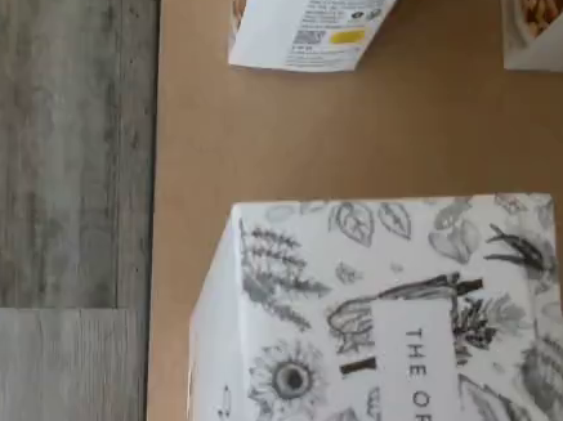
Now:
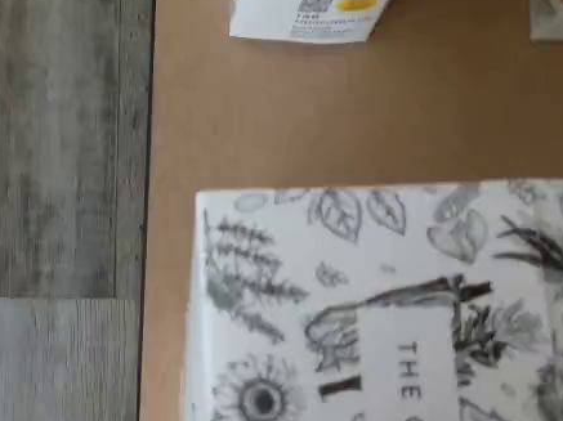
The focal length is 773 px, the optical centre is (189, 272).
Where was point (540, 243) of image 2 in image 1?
[523, 247]
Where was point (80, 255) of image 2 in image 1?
[83, 268]
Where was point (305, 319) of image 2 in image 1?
[328, 311]
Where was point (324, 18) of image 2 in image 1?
[317, 49]
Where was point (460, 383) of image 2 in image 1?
[459, 362]
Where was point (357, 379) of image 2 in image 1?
[372, 359]
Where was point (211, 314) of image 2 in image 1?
[247, 307]
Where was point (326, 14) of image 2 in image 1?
[319, 46]
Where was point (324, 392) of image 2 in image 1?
[344, 370]
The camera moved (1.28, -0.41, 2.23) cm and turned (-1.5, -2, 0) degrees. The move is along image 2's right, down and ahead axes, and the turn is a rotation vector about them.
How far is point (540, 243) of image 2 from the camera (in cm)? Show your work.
Match in image 1: (523, 247)
Lens distortion: small
Corrected for the turn = (523, 247) rotated by (1.5, 2, 0) degrees = (556, 226)
Shift in y = 226 - 243 = -17 px
Pixels from centre = 226 - 272 = -46 px
Depth = (focal length × move down - pixels from centre × move ahead) / shift = (773 × (-0.41) - (-46) × 2.23) / (-17) = (-316.93 - (-102.58)) / (-17) = -214.35 / (-17) = 12.6 cm
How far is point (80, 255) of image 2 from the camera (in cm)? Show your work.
Match in image 1: (83, 268)
Lens distortion: small
Corrected for the turn = (83, 268) rotated by (1.5, 2, 0) degrees = (110, 248)
Shift in x = 110 - 80 = 30 px
Pixels from centre = 110 - 189 = -79 px
Depth = (focal length × move right - pixels from centre × move ahead) / shift = (773 × 1.28 - (-79) × 2.23) / 30 = (989.44 - (-176.17)) / 30 = 1165.61 / 30 = 38.9 cm
